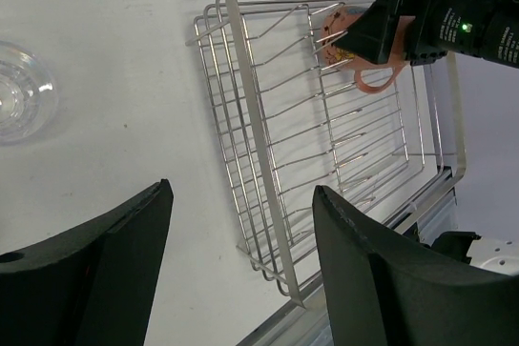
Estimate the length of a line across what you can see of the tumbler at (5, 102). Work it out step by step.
Real size ≈ 7.8 cm
Endpoints: (5, 42), (5, 144)
Apparent size = 144 − 42 = 102 px
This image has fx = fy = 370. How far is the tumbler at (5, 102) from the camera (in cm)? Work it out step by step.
Depth = focal length × real size ÷ apparent size = 370 × 7.8 ÷ 102 = 28.3 cm
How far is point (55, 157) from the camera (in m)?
0.306
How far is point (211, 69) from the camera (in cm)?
40.4
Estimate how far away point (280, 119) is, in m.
0.473
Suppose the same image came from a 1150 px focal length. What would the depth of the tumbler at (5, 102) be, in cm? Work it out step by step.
Depth = focal length × real size ÷ apparent size = 1150 × 7.8 ÷ 102 = 87.9 cm
